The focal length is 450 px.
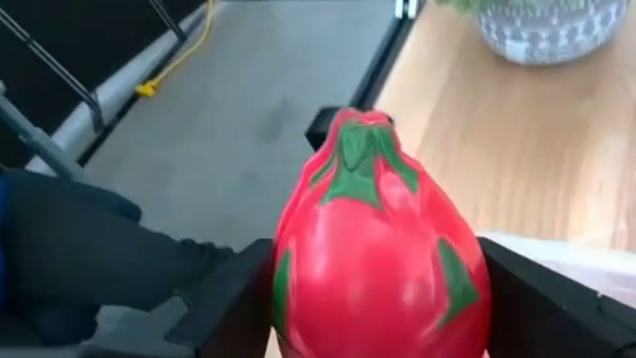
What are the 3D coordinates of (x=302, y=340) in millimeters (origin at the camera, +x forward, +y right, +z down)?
(83, -3, 30)

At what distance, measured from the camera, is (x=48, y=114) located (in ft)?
6.089

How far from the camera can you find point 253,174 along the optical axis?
141.8cm

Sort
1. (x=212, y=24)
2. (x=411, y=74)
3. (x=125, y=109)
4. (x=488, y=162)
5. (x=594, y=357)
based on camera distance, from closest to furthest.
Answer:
1. (x=594, y=357)
2. (x=488, y=162)
3. (x=411, y=74)
4. (x=125, y=109)
5. (x=212, y=24)

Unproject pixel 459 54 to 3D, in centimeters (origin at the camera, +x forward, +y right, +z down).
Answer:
(32.1, 10.3, -9.1)

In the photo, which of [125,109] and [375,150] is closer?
[375,150]

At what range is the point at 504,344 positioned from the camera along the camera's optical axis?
0.280ft

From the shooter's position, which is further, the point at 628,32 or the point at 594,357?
the point at 628,32

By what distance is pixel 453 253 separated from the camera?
8.3 centimetres

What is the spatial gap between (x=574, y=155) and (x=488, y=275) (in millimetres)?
193

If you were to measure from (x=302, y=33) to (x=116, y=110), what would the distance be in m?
0.866

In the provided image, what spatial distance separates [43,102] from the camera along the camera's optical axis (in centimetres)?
182.5

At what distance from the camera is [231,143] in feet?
5.056

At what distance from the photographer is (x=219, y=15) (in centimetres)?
212.1

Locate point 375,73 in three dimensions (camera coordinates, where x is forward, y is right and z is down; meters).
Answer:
(0.341, 0.044, -0.081)

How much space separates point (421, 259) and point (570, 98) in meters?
0.240

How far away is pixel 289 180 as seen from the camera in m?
1.351

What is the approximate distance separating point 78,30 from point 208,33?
53.0 centimetres

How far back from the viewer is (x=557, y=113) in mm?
265

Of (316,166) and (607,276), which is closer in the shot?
(316,166)

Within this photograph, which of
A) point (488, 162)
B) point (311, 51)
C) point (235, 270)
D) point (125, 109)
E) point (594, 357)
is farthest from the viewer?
point (125, 109)

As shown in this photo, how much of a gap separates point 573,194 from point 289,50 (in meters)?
1.627

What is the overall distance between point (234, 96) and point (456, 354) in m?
1.686
